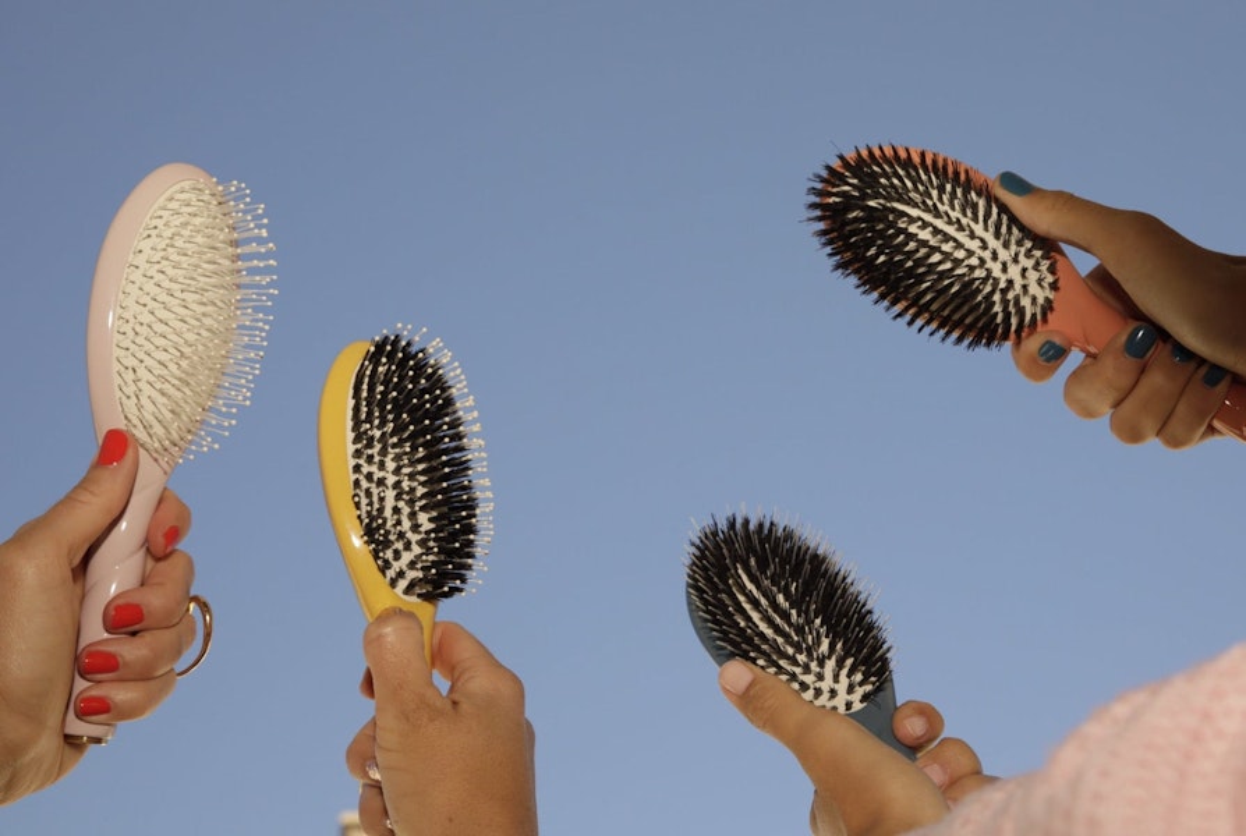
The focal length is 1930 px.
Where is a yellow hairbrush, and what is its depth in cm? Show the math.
Position in the image: (403, 474)
Edge pixels: (386, 335), (425, 652)
Size in pixels = √((425 - 386)² + (652 - 335)²) = 319 px
Physical size ≈ 11.4 cm
Depth = focal length × physical size / size in pixels = 1930 × 11.4 / 319 = 69.0 cm
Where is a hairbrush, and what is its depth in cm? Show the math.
Position in the image: (166, 355)
Edge pixels: (82, 740), (208, 176)
Size in pixels = √((208 - 82)² + (740 - 176)²) = 578 px
Physical size ≈ 21.5 cm
Depth = focal length × physical size / size in pixels = 1930 × 21.5 / 578 = 71.8 cm
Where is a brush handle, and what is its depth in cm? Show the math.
Position in the image: (112, 581)
Edge pixels: (70, 740), (145, 450)
Size in pixels = √((145 - 70)² + (740 - 450)²) = 300 px
Physical size ≈ 11.5 cm
Depth = focal length × physical size / size in pixels = 1930 × 11.5 / 300 = 74.0 cm
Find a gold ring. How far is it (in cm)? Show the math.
Position in the image: (206, 631)
Edge pixels: (191, 670), (202, 597)
Size in pixels = √((202 - 191)² + (670 - 597)²) = 74 px
Physical size ≈ 3.0 cm
Depth = focal length × physical size / size in pixels = 1930 × 3.0 / 74 = 78.2 cm
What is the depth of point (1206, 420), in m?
0.830
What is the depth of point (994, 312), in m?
0.766
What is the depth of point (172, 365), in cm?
71.2
